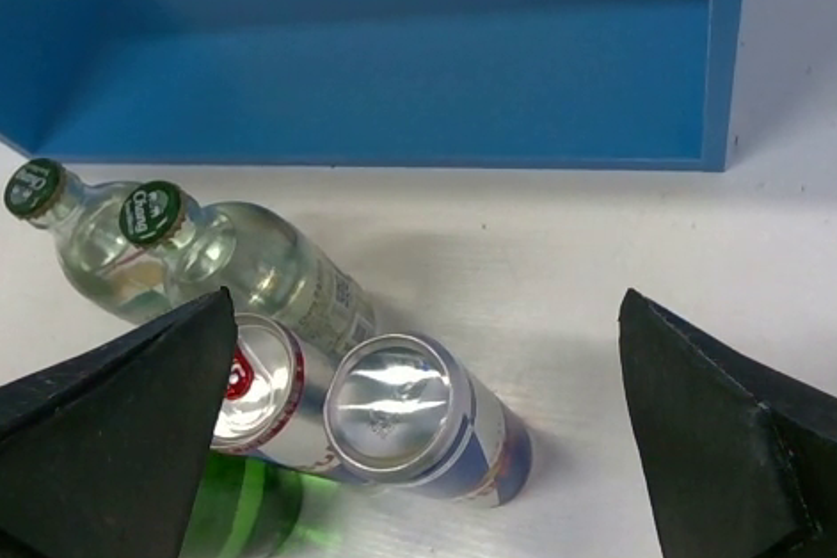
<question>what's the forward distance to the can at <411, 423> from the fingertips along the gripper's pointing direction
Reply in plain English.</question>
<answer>Along the tool axis, the can at <411, 423> sits beyond the tool tip by 0.6 in.</answer>
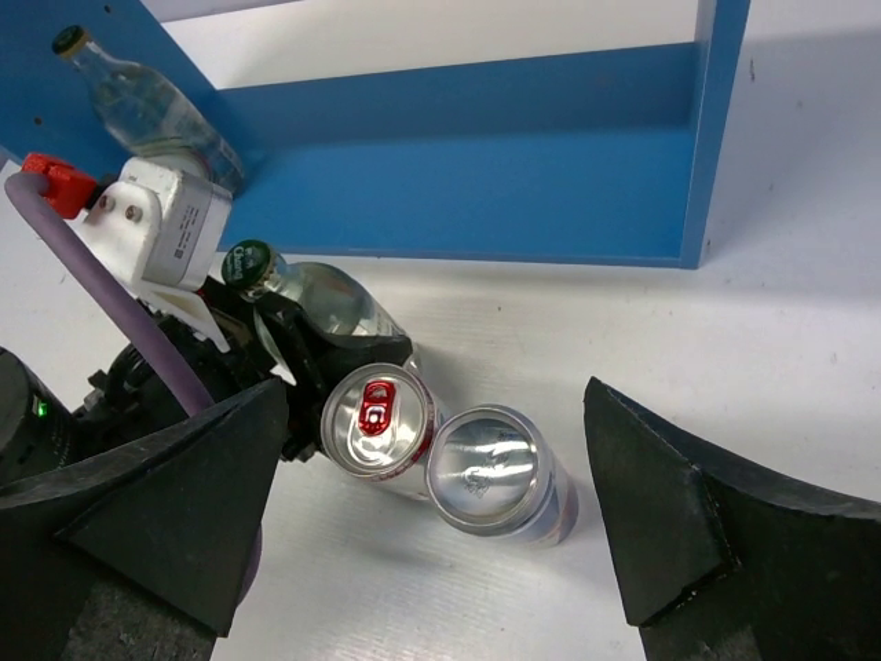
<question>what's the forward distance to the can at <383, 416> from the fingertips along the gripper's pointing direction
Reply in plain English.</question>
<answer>Along the tool axis, the can at <383, 416> sits beyond the tool tip by 1.5 in.</answer>
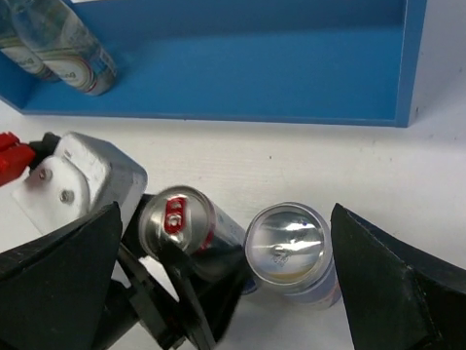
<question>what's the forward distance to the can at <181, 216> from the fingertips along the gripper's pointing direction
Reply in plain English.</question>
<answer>Along the tool axis, the can at <181, 216> sits beyond the tool tip by 1.9 in.</answer>
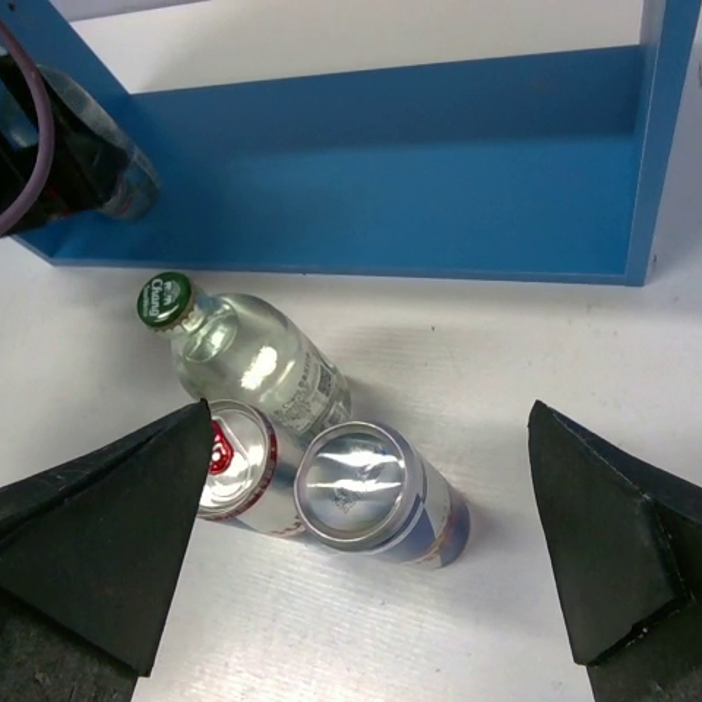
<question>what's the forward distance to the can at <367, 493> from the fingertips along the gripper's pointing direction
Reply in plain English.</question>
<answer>Along the tool axis, the can at <367, 493> sits beyond the tool tip by 0.6 in.</answer>
